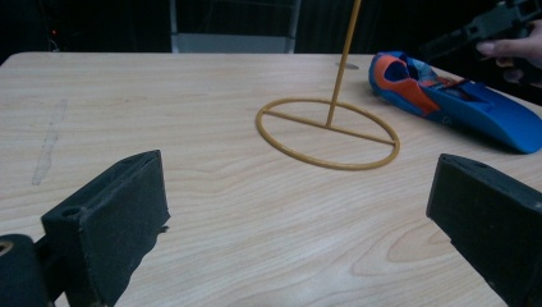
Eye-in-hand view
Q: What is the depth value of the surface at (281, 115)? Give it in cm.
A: 32.8 centimeters
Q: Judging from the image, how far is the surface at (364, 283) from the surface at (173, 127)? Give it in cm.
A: 22.1 centimeters
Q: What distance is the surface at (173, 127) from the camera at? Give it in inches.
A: 11.1 inches
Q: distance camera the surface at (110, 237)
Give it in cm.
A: 6.3 centimeters
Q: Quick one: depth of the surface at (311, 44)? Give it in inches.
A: 95.0 inches
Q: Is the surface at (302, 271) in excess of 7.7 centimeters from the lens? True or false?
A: True
